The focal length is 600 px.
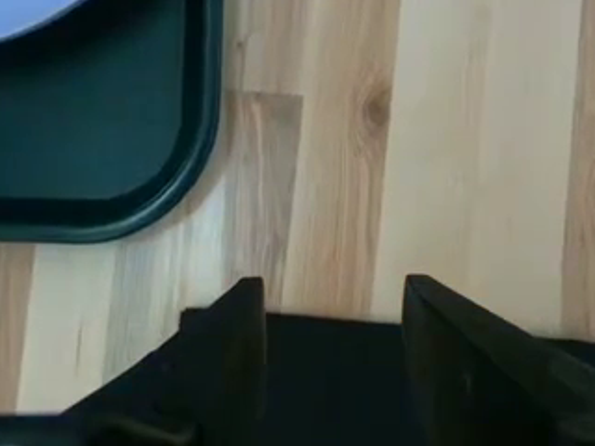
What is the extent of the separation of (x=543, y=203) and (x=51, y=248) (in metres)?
0.249

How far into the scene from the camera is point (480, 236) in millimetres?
297

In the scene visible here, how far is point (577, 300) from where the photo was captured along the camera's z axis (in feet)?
0.962

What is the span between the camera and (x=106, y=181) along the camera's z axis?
1.002ft

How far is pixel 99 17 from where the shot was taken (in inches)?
12.06

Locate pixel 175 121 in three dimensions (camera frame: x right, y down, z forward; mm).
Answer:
(-62, -52, 304)

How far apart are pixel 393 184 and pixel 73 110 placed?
0.552 ft

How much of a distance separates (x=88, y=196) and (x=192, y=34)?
9.8cm

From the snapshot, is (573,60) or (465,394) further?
(573,60)

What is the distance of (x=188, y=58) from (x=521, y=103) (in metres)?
0.167

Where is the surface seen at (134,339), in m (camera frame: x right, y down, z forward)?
(-0.083, 0.059, 0.308)

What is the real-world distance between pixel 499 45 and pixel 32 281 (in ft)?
0.875

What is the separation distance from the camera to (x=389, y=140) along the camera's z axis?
0.301 m

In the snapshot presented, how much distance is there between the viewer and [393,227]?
0.300m

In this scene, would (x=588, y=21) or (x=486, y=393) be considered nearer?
(x=486, y=393)

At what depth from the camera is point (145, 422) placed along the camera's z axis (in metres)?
0.058

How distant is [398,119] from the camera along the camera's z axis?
0.986 feet

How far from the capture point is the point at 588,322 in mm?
293

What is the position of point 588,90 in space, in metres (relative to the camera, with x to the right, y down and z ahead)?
(0.143, -0.065, 0.295)

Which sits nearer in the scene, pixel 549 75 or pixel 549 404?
pixel 549 404

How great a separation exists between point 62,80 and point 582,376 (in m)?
0.298
